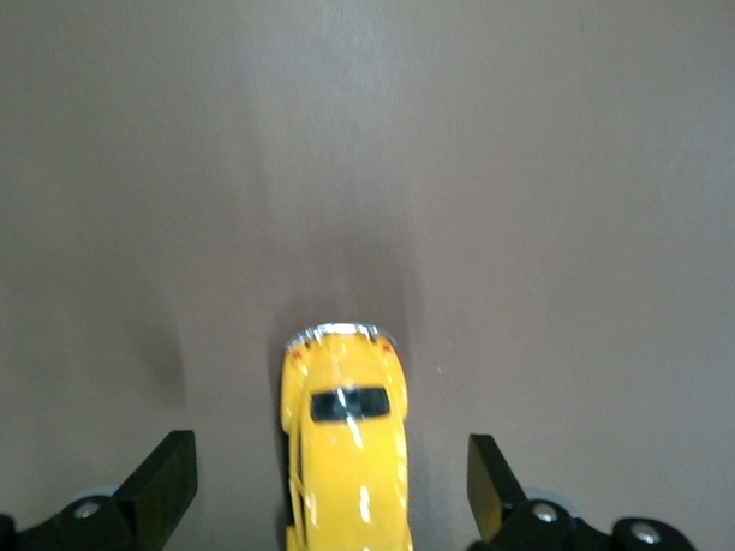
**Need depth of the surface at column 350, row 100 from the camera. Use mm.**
182 millimetres

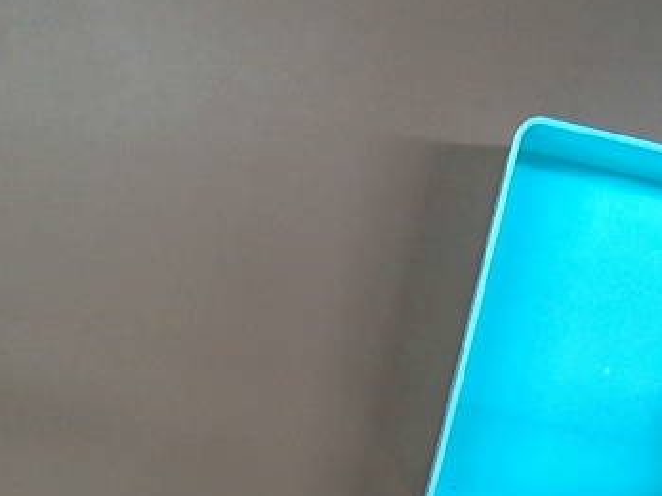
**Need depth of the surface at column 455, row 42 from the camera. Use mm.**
543 millimetres

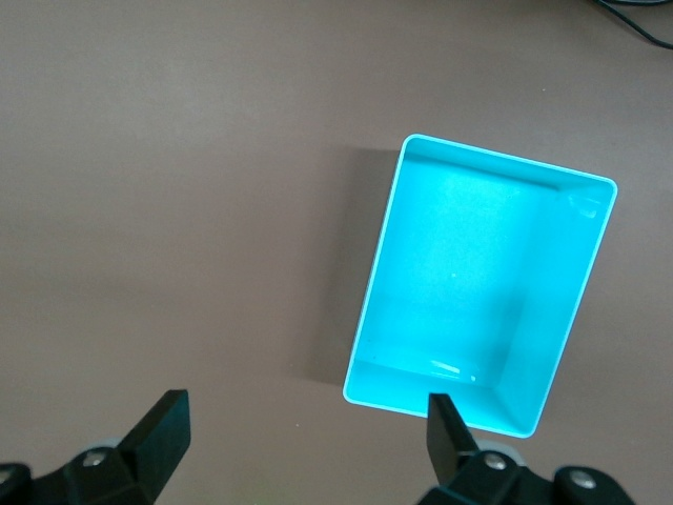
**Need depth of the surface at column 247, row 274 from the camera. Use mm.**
570 millimetres

